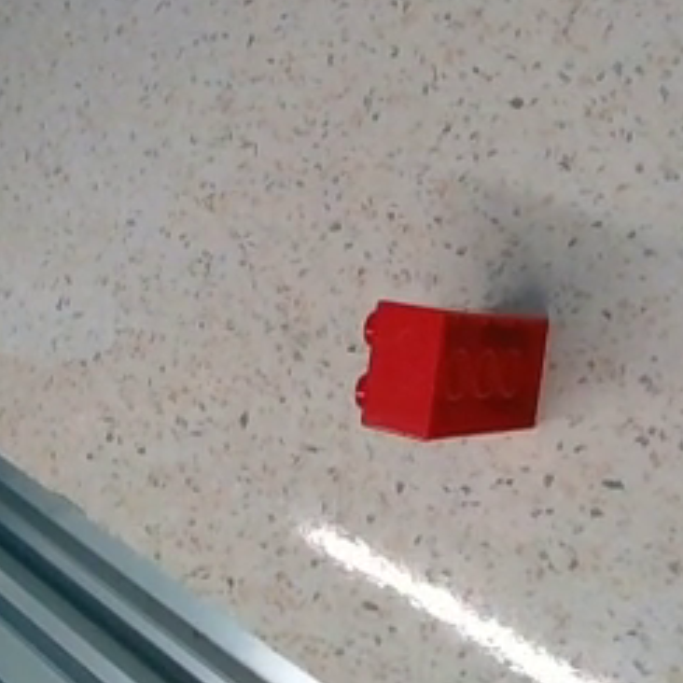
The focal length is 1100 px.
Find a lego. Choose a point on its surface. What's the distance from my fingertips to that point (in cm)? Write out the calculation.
Where the fingertips would meet: pixel (230, 636), depth ≈ 9.3 cm
Lego: pixel (449, 373), depth ≈ 27.2 cm
Forward = object depth − fingertip depth = 27.2 − 9.3 = 17.9 cm
Right of the fingertips ≈ 5.7 cm
Down from the fingertips ≈ 0.1 cm
Distance = √(forward² + right² + down²) = √(17.9² + 5.7² + 0.1²) = 18.8 cm
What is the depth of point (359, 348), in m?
0.35
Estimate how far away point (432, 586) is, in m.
0.32
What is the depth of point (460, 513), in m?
0.32
